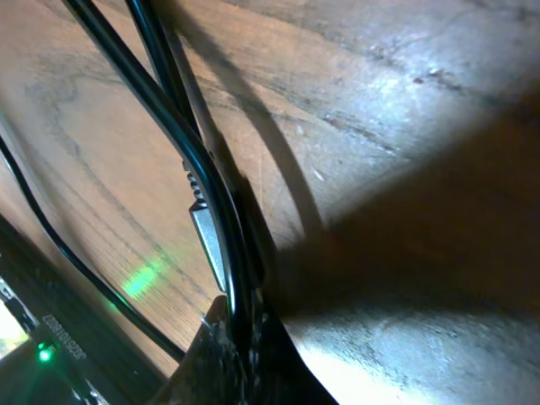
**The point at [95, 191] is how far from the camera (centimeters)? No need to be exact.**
13 cm

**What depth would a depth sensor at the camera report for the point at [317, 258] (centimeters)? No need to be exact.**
7 cm

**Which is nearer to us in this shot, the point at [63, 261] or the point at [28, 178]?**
the point at [28, 178]

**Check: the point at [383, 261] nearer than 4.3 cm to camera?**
no

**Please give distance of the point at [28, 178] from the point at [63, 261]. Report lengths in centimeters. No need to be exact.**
7 cm

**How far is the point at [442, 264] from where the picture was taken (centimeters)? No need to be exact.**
6 cm

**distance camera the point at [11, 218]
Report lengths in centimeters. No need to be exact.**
27 cm

